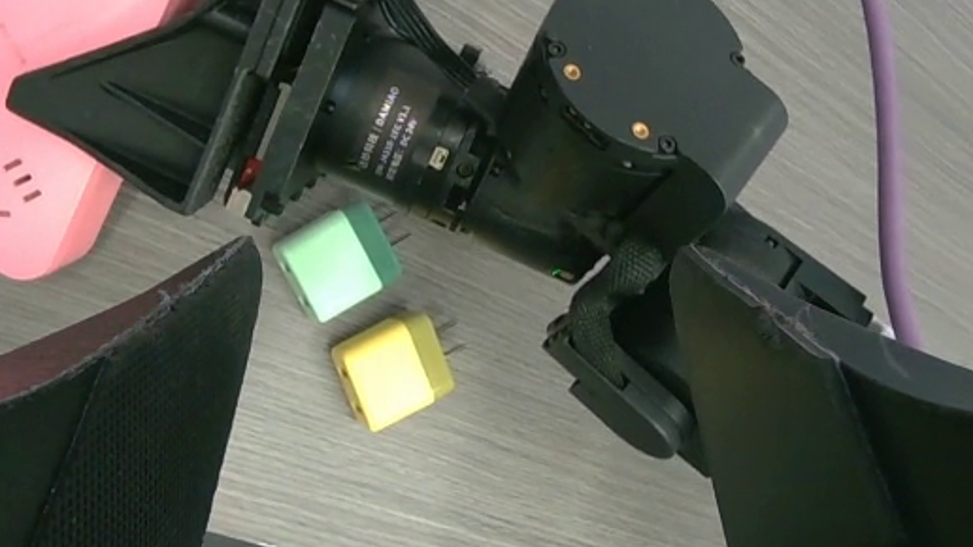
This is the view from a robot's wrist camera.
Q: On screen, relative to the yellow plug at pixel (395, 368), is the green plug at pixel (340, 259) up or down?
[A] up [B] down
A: [A]
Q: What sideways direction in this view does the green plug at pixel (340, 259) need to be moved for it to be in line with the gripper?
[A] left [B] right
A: [B]
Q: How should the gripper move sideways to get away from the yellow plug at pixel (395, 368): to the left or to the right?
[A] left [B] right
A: [B]
